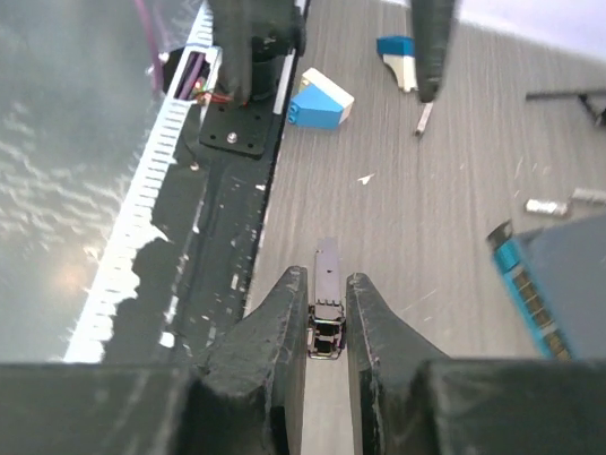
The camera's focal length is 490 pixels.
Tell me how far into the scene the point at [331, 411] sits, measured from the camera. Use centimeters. 41.8 cm
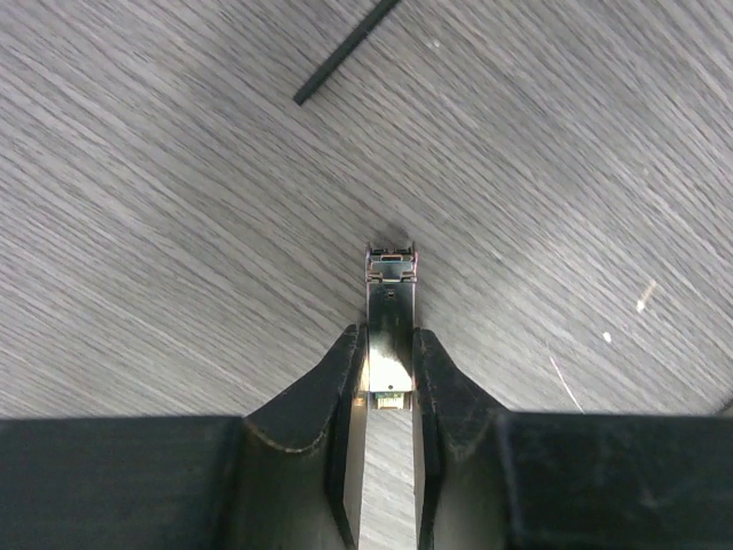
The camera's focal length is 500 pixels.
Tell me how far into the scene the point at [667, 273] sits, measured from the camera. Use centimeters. 14.8 cm
